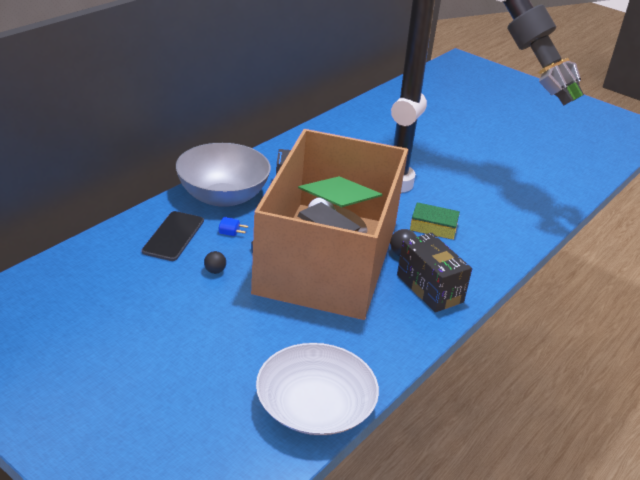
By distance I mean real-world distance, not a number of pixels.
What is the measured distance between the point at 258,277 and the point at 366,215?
32.3cm

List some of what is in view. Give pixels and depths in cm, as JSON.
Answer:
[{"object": "plug", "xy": [230, 227], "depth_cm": 150.3}, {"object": "phone", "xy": [173, 236], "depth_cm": 148.6}]

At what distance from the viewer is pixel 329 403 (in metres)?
1.190

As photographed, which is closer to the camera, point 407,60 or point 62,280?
point 62,280

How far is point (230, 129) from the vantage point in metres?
1.831

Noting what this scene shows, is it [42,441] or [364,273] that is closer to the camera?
[42,441]

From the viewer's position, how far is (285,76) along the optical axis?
1908 mm

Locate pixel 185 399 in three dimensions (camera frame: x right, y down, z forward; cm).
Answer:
(-19.6, 23.3, 117.9)

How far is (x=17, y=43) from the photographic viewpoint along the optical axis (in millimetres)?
1307

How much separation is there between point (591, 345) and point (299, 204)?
148.2cm

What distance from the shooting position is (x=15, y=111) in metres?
1.359

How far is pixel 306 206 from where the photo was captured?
1.612 m

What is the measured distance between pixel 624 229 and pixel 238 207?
217.0 centimetres

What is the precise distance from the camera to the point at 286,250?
1312 mm

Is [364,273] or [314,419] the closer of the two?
[314,419]

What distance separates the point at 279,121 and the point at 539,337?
4.122 ft

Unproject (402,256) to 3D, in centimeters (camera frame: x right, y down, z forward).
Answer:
(14.6, 2.9, 142.7)

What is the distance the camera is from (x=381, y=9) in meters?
2.110
